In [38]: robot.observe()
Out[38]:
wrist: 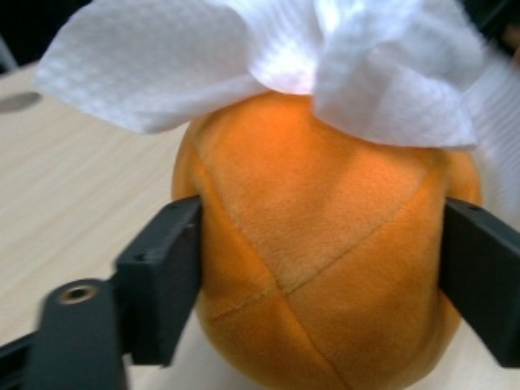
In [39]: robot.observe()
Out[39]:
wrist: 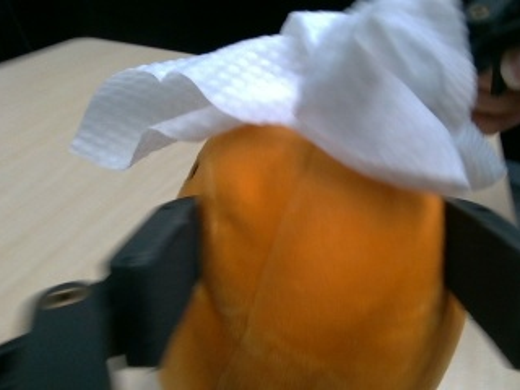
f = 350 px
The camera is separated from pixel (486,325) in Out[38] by 71 mm.
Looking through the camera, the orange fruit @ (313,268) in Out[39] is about 77 mm away.
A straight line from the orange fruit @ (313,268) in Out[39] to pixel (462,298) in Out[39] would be 37 mm long.
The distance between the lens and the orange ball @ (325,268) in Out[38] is 76 mm.
